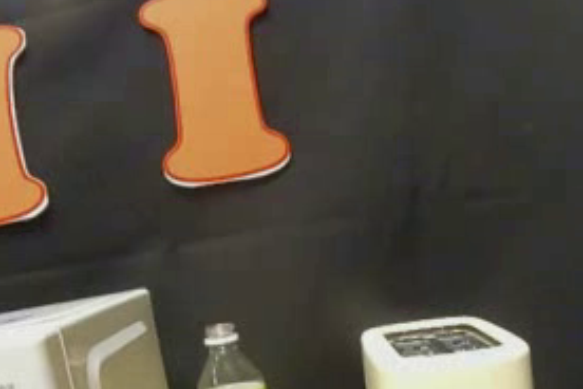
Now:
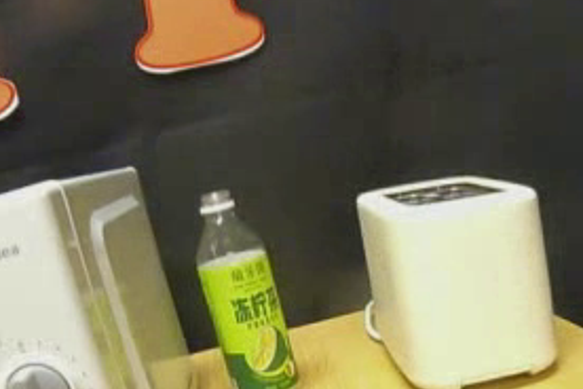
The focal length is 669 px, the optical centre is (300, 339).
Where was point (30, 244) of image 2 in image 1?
[25, 383]
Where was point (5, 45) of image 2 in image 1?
[39, 143]
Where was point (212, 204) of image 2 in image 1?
[217, 335]
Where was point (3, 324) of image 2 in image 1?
out of view
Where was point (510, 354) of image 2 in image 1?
out of view
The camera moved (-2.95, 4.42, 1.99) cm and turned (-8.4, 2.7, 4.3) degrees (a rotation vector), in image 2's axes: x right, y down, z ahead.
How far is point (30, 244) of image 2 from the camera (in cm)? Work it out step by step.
Match in image 1: (25, 383)
Lens distortion: too large to triangulate
Depth by eye ~ 33.2 cm
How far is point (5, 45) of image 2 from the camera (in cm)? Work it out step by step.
Match in image 1: (39, 143)
Lens distortion: too large to triangulate
Depth by eye ~ 70.1 cm
